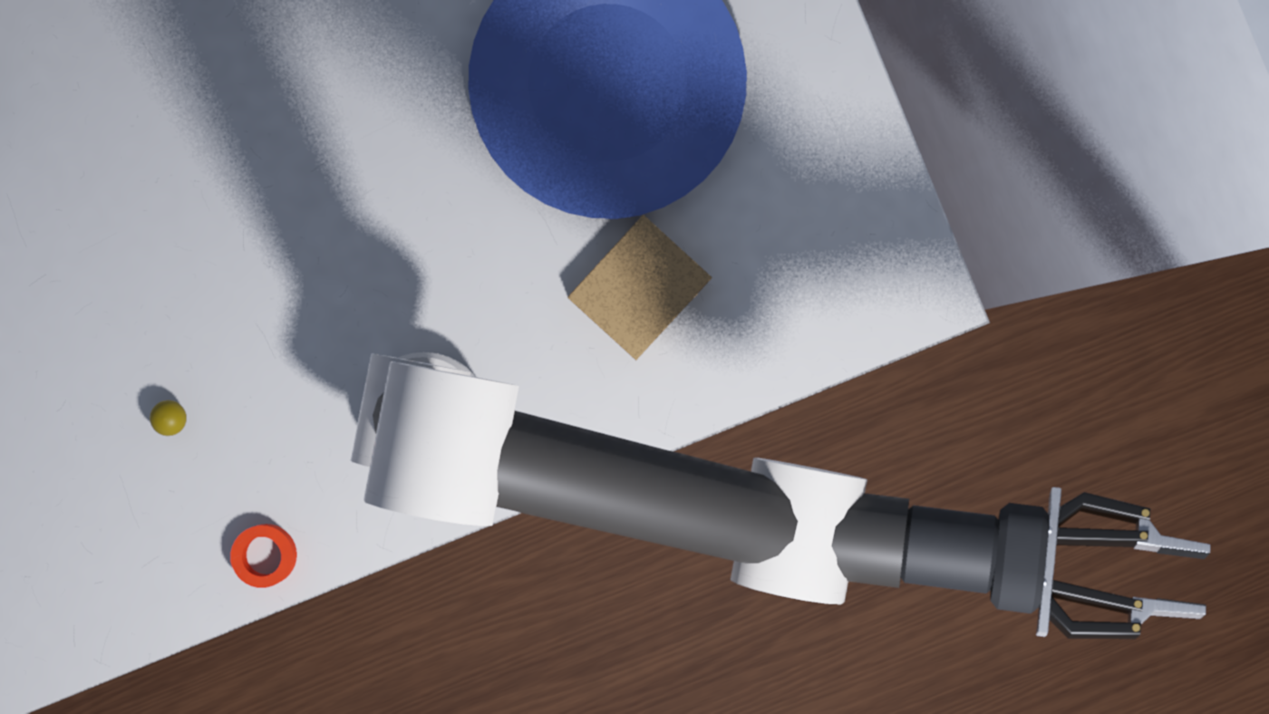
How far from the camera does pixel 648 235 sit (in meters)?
1.467

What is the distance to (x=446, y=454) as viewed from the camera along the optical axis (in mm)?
1028

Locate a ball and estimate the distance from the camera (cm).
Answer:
(168, 418), 146.2 cm

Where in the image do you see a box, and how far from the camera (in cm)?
(639, 287), 146.6 cm

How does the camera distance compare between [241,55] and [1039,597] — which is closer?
[1039,597]

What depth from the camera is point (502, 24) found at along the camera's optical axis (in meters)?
1.483

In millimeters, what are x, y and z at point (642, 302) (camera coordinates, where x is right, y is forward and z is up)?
(6, 1466, 44)

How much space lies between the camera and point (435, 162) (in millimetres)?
1495

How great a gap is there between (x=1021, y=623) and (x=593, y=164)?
120.2 centimetres

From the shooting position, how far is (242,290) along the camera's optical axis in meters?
1.493

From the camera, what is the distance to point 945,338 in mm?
1494

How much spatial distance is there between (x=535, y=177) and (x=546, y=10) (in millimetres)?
138

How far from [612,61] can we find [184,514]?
0.512 m

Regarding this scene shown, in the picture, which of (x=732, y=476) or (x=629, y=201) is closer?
(x=732, y=476)

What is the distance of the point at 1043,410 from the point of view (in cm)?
243.1

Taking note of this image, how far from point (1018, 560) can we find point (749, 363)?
386mm

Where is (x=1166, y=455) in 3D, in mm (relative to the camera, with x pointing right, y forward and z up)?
(712, 2431, -132)

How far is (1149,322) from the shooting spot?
243.4 cm

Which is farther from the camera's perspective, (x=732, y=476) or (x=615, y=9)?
(x=615, y=9)
